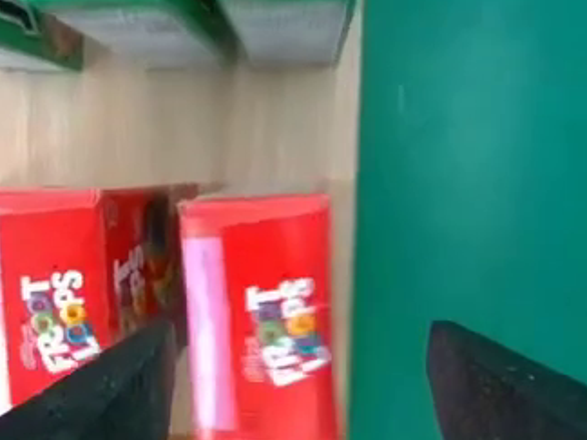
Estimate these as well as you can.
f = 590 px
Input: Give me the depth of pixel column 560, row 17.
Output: 12.0 inches.
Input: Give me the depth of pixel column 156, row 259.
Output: 8.1 inches.
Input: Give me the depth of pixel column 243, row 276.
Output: 6.1 inches.
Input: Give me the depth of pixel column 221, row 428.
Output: 6.4 inches.
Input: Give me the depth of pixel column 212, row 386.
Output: 6.3 inches.
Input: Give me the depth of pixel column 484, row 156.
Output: 12.4 inches.
